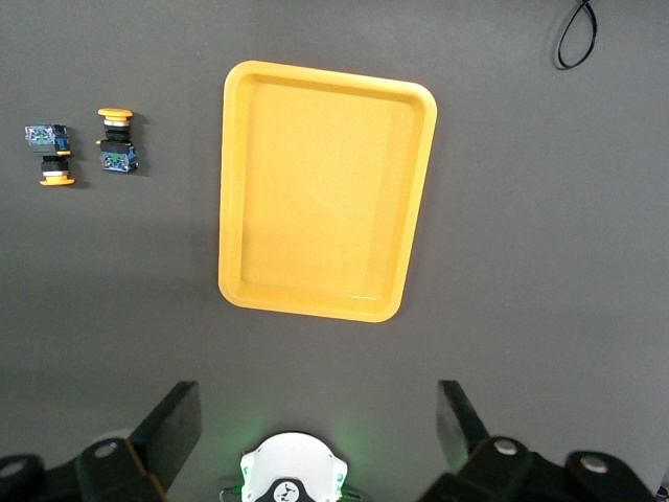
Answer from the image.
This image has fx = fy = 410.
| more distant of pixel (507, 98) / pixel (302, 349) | pixel (302, 349) |
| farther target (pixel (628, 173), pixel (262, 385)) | pixel (262, 385) |
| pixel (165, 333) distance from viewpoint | 64.5 cm |
